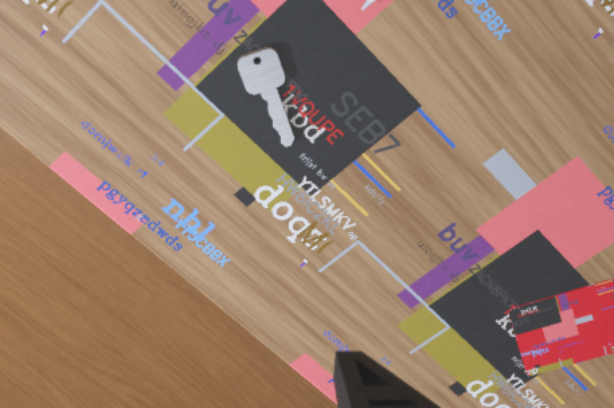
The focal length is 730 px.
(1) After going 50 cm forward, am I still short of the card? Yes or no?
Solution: no
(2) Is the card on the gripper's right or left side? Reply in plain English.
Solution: With the gripper as reference, the card sits to the right.
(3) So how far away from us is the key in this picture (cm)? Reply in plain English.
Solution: In camera coordinates, the key has a depth of 36.0 cm.
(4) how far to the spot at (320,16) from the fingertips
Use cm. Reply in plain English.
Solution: From the end effector fingertips to the spot at (320,16) it is 25.2 cm.
